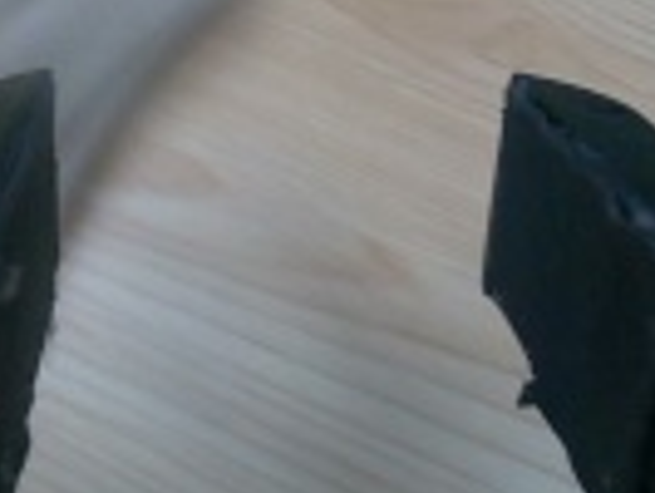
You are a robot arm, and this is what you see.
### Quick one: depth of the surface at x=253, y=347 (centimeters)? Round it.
18 centimeters

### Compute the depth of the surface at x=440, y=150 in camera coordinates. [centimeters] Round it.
20 centimeters

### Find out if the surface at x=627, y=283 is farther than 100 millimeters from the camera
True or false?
False

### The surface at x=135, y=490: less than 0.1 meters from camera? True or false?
False

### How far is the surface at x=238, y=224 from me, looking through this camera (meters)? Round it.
0.19 meters

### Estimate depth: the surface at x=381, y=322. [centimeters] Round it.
19 centimeters

